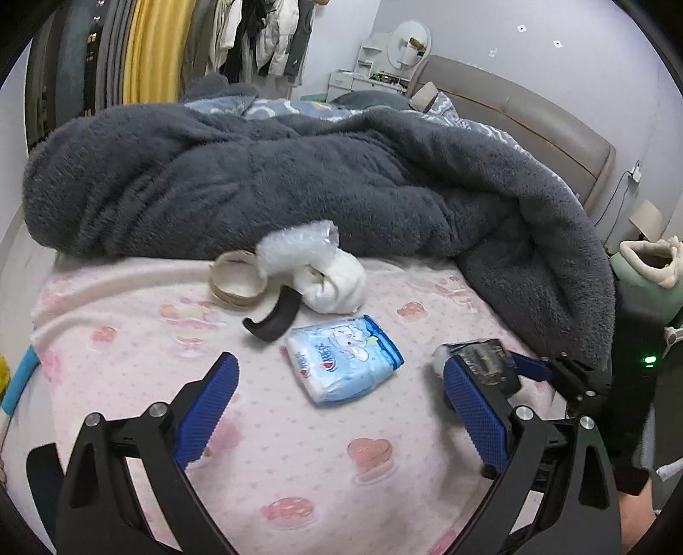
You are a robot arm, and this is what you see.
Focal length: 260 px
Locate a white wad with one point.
336,284
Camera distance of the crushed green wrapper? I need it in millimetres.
Crushed green wrapper not found
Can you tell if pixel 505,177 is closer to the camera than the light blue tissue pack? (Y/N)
N
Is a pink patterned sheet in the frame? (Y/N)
Y
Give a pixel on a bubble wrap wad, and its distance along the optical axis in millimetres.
299,247, 200 millimetres
